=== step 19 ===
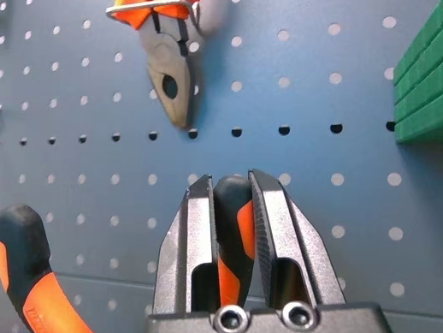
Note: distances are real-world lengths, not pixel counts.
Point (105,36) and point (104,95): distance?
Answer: about 1.9 inches
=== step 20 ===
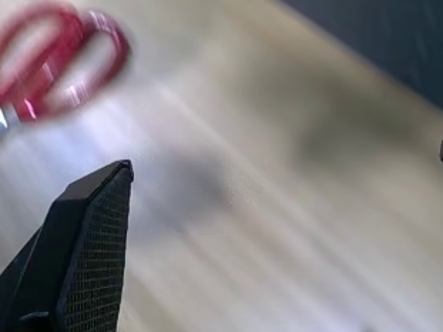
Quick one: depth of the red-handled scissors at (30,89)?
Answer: about 13.5 inches
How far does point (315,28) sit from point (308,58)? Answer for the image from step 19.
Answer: about 0.8 inches
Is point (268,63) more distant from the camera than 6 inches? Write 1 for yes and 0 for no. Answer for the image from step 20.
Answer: 1
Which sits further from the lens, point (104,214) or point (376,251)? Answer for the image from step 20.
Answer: point (376,251)
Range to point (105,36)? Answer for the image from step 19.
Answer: about 10.5 inches
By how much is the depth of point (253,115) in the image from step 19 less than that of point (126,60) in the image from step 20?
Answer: 4.6 inches
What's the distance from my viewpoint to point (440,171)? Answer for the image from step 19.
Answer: about 7.6 inches
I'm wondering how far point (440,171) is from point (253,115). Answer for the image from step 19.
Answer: about 4.6 inches
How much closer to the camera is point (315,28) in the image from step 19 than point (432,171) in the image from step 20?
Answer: 2.5 inches
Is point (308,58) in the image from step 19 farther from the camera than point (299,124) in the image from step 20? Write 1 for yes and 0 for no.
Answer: 0
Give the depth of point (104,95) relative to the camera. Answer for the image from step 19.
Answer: about 10.4 inches
